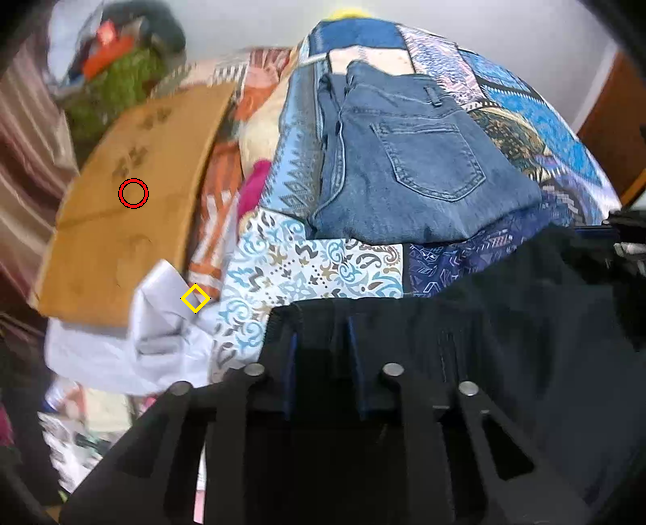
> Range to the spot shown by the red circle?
Somewhere near 0.267 m.
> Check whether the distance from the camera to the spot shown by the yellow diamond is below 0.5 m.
Yes
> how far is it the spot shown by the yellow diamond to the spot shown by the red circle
0.193 m
